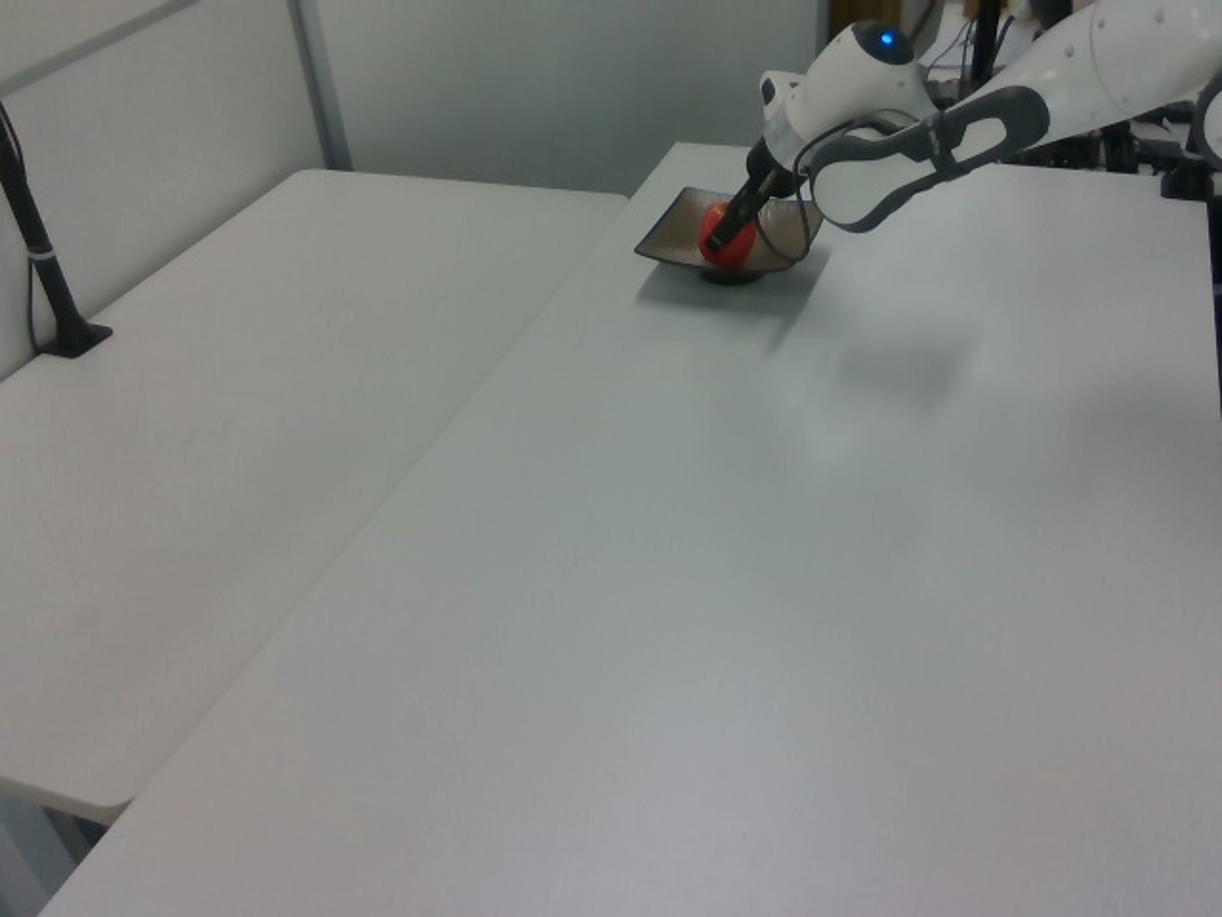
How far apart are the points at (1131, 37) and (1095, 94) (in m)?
0.057
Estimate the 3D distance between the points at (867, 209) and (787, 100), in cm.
19.5
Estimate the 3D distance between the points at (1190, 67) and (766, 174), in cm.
48.6
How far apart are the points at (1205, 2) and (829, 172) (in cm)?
36.5
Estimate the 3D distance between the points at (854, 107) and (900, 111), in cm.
4.8
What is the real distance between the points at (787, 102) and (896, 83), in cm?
13.5
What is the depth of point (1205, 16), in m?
0.974
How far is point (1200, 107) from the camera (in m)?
0.960
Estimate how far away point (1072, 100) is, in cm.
106.3
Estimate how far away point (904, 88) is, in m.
1.219
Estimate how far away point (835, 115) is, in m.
1.258
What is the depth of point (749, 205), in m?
1.398
